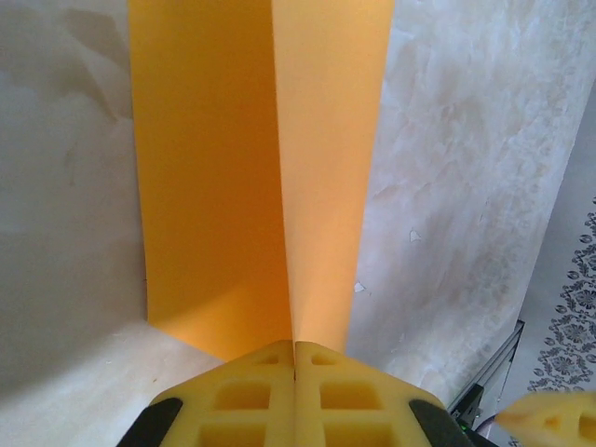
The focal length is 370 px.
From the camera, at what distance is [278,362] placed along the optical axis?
79 mm

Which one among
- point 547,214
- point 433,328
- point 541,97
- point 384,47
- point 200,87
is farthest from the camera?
point 547,214

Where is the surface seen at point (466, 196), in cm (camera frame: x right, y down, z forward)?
(11.9, -2.1, 24.8)

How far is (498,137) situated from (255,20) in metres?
0.257

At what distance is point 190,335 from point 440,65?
165 millimetres

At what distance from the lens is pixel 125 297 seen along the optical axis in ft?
0.303

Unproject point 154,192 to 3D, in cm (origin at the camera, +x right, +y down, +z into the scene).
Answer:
(-3.1, -0.8, 8.1)

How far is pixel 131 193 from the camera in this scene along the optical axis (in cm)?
8.6

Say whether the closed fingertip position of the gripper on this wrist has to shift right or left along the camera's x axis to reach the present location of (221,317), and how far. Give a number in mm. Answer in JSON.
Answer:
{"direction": "left", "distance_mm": 18}

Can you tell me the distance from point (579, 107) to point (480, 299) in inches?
11.86

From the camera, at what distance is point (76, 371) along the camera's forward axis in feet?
0.290

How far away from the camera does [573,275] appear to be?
1.847ft

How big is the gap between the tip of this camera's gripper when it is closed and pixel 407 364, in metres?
0.193

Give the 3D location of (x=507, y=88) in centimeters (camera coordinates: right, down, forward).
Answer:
(14.8, -9.5, 25.0)

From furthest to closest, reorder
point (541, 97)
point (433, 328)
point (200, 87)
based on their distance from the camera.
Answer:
point (541, 97) → point (433, 328) → point (200, 87)

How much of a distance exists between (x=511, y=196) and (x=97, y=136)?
357mm

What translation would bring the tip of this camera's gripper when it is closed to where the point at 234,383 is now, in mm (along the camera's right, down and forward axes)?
(-12, -4, -23)

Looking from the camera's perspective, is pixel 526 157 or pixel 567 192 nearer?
pixel 526 157

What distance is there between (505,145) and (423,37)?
0.545ft

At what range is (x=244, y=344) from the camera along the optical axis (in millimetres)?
91

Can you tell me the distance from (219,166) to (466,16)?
0.172 meters

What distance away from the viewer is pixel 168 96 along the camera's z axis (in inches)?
2.86

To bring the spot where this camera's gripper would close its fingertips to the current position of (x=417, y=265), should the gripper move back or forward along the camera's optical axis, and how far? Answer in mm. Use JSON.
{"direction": "forward", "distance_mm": 127}

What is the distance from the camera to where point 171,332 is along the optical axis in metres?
0.095

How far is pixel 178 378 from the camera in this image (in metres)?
0.112

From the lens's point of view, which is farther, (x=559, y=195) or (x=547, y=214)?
(x=559, y=195)
